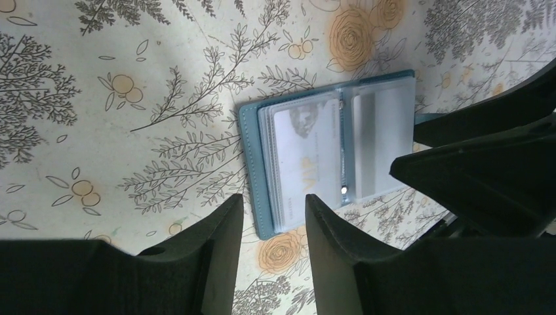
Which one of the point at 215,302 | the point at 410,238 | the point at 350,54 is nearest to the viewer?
the point at 215,302

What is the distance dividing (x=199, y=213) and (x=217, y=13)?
12.4 centimetres

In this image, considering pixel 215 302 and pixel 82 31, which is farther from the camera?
pixel 82 31

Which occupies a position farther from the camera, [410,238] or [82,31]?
[410,238]

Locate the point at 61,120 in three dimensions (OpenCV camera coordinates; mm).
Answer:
(-109, -20, 140)

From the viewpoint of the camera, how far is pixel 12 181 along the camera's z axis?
138 mm

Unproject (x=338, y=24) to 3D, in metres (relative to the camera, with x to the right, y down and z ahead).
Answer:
(0.041, -0.094, 0.195)

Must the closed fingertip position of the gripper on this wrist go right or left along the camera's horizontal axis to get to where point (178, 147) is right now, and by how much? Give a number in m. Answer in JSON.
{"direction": "left", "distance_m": 0.059}

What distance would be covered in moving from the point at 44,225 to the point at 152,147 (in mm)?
69

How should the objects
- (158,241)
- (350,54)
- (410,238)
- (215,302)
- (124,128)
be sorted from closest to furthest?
1. (215,302)
2. (124,128)
3. (158,241)
4. (350,54)
5. (410,238)

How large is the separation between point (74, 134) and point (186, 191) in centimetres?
6.7

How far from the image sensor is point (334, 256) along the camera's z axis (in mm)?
73

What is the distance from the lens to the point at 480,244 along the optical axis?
0.034 m

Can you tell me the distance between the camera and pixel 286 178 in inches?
7.75

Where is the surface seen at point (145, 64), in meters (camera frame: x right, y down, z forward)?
(-0.071, -0.051, 0.150)

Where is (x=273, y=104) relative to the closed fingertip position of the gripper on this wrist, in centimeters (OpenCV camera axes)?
(-0.2, -5.4, 3.0)

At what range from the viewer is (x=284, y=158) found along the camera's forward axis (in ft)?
0.628

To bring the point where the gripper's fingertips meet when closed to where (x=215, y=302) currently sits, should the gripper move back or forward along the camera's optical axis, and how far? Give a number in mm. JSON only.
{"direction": "back", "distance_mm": 70}

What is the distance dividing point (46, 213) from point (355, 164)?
199 mm

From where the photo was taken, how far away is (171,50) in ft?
0.503

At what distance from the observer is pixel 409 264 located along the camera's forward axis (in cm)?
3.9

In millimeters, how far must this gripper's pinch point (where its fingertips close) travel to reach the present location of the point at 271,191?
46

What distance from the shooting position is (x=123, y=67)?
14.5 cm

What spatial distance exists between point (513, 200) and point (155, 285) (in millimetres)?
178

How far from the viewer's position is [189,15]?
0.152 m

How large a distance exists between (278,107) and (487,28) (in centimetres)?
23.7

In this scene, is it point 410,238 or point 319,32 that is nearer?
point 319,32
